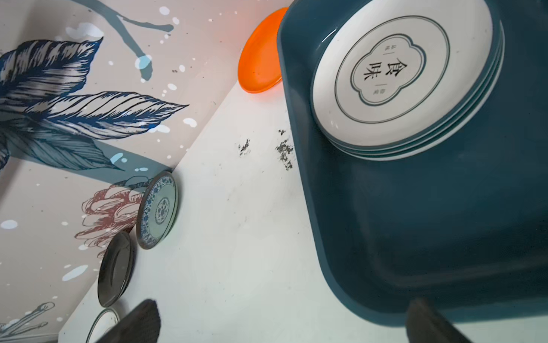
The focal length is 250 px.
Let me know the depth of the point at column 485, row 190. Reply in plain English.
Looking through the camera, the point at column 485, row 190 is about 0.200 meters away.
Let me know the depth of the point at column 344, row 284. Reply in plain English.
Looking through the camera, the point at column 344, row 284 is about 0.193 meters away.
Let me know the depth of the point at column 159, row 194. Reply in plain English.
Looking through the camera, the point at column 159, row 194 is about 0.567 meters away.
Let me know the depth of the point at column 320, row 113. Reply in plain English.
Looking through the camera, the point at column 320, row 113 is about 0.294 meters away.
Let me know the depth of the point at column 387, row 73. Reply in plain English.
Looking through the camera, the point at column 387, row 73 is about 0.257 meters away.
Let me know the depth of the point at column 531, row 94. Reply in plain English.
Looking through the camera, the point at column 531, row 94 is about 0.196 meters away.
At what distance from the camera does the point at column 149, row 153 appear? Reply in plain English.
In this image, the depth of the point at column 149, row 153 is roughly 0.542 meters.
